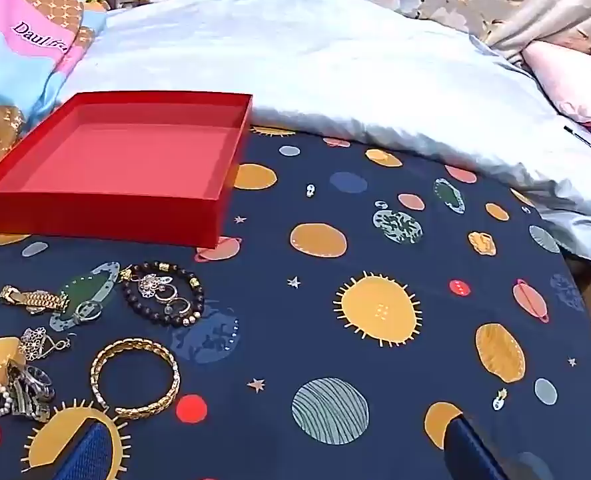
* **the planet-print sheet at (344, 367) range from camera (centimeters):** 27
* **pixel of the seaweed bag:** not in the image
